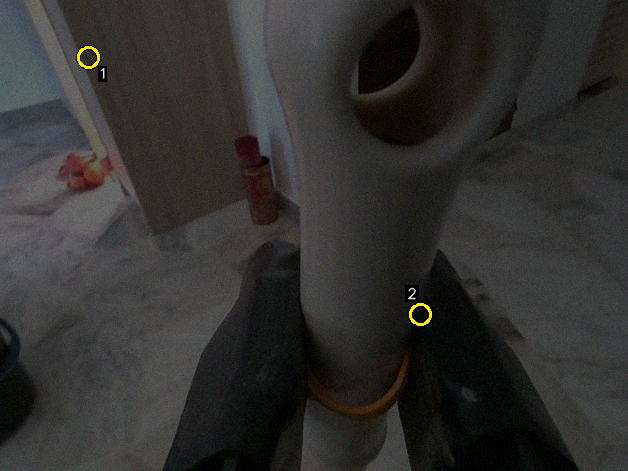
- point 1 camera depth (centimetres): 104.7
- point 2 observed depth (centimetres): 6.7
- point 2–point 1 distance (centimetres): 125.5
